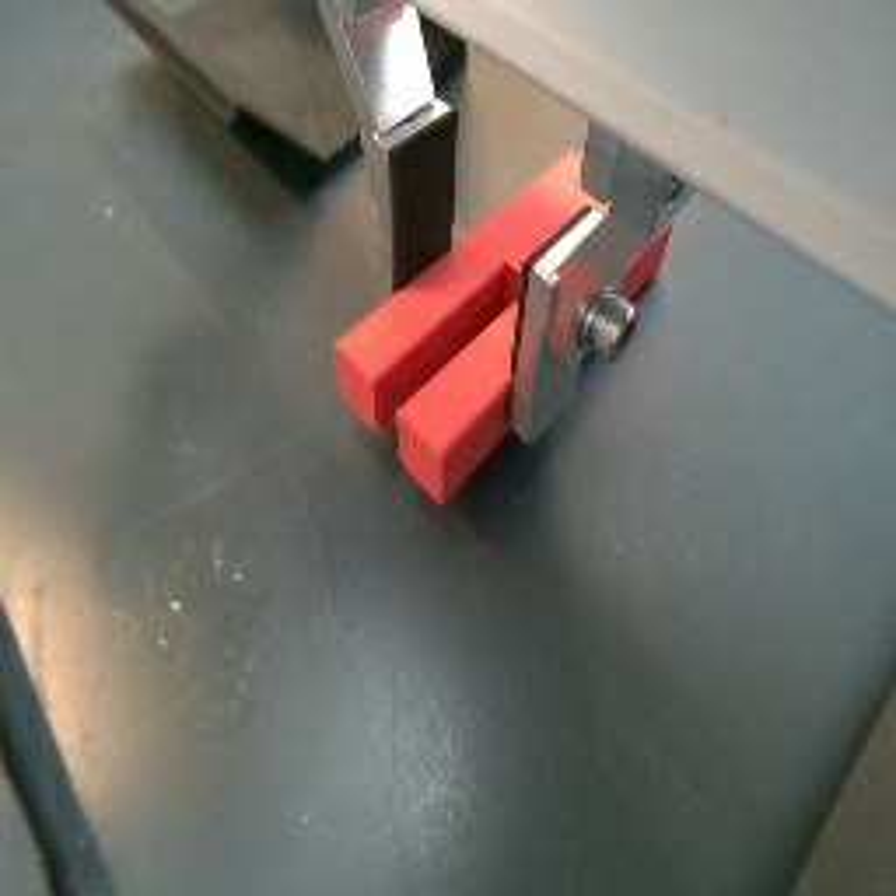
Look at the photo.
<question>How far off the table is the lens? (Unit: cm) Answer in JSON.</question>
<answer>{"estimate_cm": 13.4}</answer>
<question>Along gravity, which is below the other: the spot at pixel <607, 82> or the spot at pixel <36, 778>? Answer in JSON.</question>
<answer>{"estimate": "spot at pixel <36, 778>"}</answer>
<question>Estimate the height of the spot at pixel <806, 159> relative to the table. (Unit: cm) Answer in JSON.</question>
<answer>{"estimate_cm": 9.4}</answer>
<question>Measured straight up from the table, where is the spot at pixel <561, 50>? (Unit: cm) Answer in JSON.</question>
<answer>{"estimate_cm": 9.2}</answer>
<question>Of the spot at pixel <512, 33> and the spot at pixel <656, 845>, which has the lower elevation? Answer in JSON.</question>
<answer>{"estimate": "spot at pixel <656, 845>"}</answer>
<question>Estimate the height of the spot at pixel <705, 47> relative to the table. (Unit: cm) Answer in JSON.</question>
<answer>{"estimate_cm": 9.8}</answer>
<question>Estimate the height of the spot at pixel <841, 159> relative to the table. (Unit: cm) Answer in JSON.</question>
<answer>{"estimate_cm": 9.6}</answer>
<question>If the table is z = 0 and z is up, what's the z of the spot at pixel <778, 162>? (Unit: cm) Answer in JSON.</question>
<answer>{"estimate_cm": 9.3}</answer>
